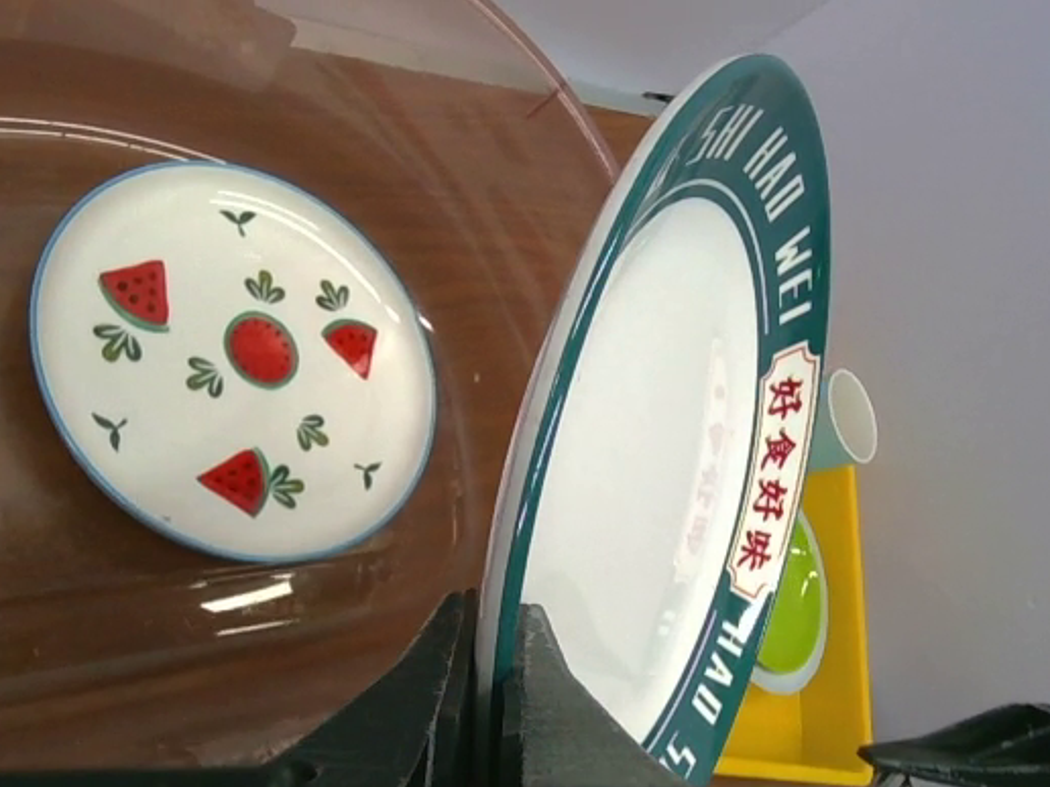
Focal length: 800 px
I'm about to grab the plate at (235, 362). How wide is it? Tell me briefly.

About 200 mm, judging by the image.

